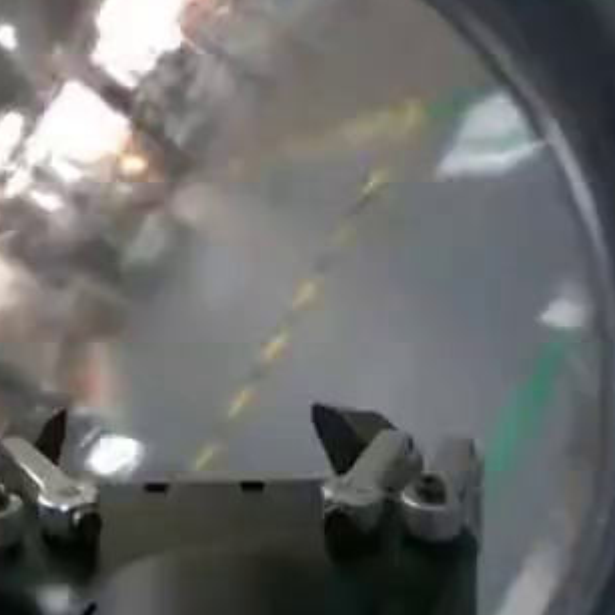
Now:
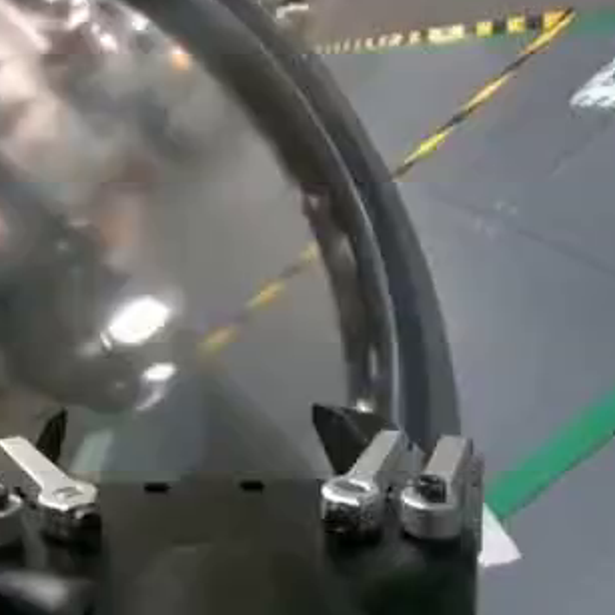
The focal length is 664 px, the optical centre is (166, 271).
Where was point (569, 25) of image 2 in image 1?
[425, 111]
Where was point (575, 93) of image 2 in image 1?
[440, 168]
